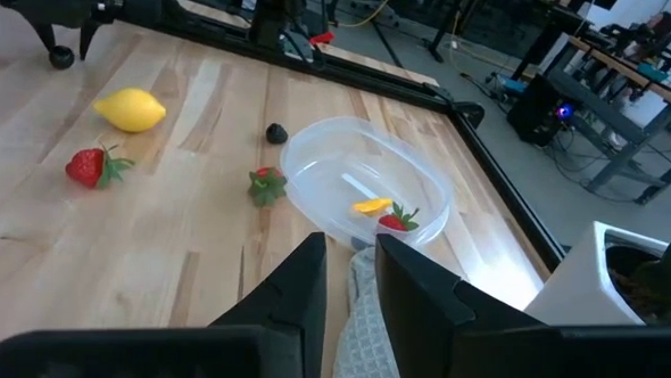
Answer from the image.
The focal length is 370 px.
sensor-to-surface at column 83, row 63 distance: 42.4 centimetres
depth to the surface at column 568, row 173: 311.0 centimetres
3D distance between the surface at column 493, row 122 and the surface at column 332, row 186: 336.8 centimetres
